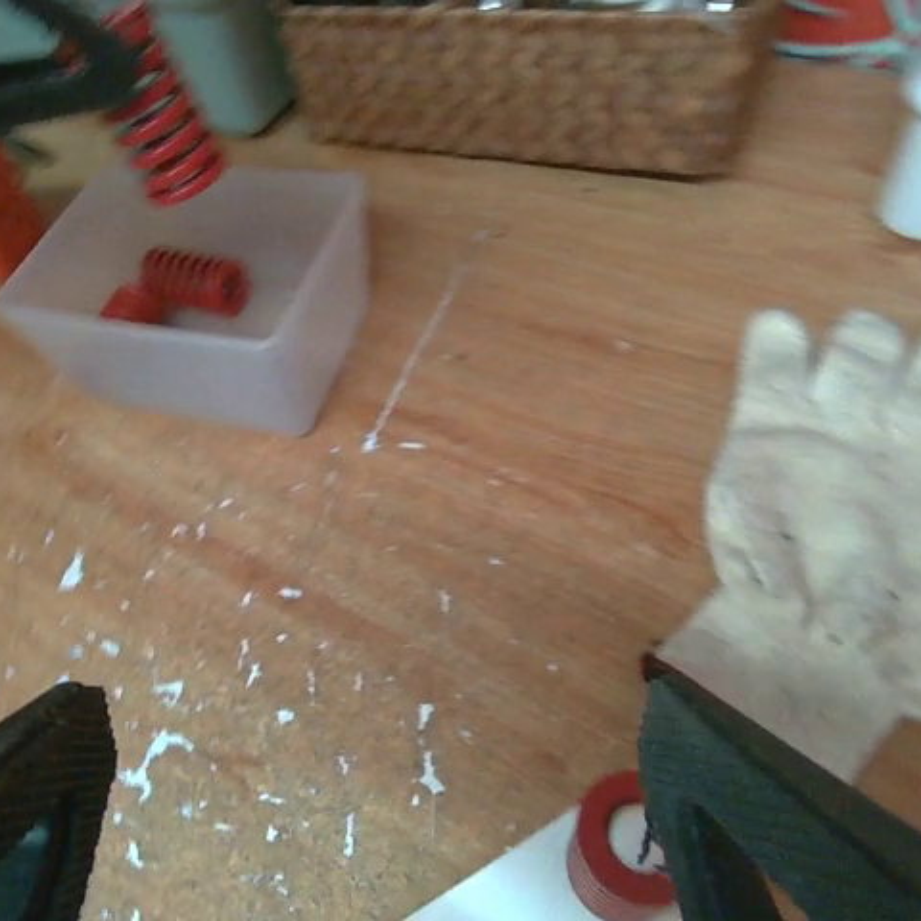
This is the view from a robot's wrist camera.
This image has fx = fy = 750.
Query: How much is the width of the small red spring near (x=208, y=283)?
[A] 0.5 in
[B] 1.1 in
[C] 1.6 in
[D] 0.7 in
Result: [B] 1.1 in
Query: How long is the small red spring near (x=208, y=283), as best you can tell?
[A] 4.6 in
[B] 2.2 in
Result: [B] 2.2 in
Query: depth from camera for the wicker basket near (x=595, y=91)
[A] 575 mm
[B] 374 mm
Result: [B] 374 mm
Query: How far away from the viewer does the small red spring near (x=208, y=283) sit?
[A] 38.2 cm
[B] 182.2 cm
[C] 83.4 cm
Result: [A] 38.2 cm
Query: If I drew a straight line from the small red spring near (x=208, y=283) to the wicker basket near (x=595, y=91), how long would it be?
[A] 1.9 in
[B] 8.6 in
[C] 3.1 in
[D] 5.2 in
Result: [B] 8.6 in
